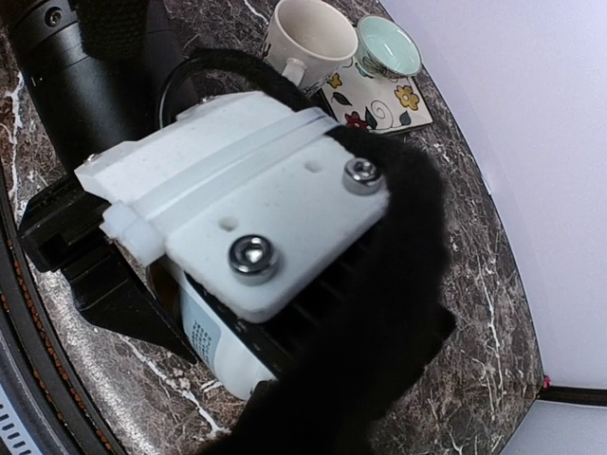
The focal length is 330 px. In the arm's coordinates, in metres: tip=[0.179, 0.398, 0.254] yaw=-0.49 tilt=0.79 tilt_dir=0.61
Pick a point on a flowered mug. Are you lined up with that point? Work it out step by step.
Flowered mug: pixel (310, 38)
Going straight down, the gripper lands at: (197, 331)
Gap right in the image ≈ 0.083 m
Gap up in the image ≈ 0.308 m
Image right, in the arm's axes = (cos(yaw), sin(yaw)) = (cos(-0.49), sin(-0.49)) = (0.882, -0.471)
Image up, in the arm's axes = (-sin(yaw), cos(yaw)) = (0.471, 0.882)
Move = gap right × image right + gap up × image up = 0.083 × (0.882, -0.471) + 0.308 × (0.471, 0.882) = (0.218, 0.233) m
Goal = tip + move = (0.179, 0.398) + (0.218, 0.233) = (0.397, 0.631) m
Distance to move = √(0.218² + 0.233²) = 0.319 m
Lined up (within 0.02 m)? 0.319 ≥ 0.02, so no
